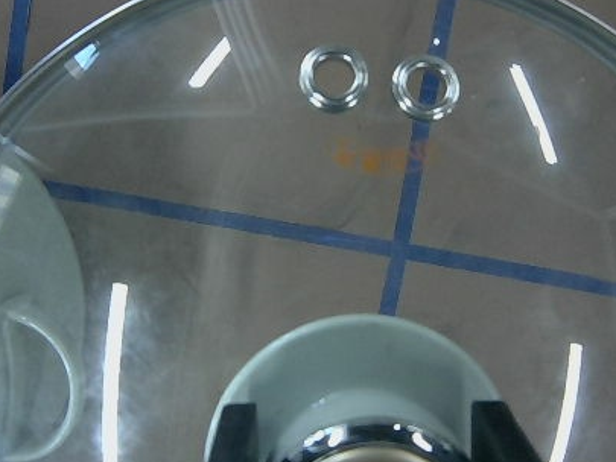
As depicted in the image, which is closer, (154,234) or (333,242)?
(154,234)

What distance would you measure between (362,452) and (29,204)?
119 mm

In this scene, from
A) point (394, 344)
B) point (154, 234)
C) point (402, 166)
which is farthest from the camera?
point (402, 166)

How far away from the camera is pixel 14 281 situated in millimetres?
206

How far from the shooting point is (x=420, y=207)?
0.408 m

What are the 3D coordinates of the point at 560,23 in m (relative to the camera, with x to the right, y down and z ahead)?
(0.064, -0.052, 0.174)

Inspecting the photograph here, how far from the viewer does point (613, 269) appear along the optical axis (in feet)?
1.227

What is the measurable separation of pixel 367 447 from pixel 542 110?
12.5 cm

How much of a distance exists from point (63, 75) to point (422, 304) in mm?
302

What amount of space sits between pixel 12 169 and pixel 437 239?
0.280 metres

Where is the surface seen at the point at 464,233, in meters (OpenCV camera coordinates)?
(0.092, 0.001, 0.412)

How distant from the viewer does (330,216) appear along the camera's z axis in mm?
409

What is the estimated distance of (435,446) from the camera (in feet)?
0.433

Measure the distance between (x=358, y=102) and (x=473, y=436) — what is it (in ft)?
0.386

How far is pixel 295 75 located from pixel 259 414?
10.6 centimetres

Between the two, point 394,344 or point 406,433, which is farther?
point 394,344

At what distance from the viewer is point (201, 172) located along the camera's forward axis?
0.357m

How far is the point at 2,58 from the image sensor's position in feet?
1.343

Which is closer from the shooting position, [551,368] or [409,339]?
[409,339]

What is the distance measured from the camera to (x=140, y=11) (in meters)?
0.171

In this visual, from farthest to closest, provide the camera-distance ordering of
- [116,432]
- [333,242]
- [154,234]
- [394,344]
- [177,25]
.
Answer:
[333,242] > [154,234] > [116,432] > [177,25] > [394,344]

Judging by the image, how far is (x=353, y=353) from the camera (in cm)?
15.4

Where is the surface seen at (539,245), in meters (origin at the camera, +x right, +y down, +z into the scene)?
(0.129, 0.008, 0.393)
